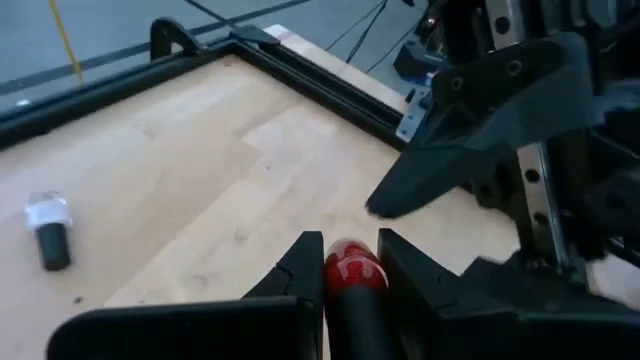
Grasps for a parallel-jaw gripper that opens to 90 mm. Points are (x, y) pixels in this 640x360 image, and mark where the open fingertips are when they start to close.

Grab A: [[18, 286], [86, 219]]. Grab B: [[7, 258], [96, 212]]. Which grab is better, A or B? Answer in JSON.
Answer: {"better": "B", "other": "slips"}

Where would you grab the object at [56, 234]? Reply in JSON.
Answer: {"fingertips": [[10, 240], [90, 217]]}

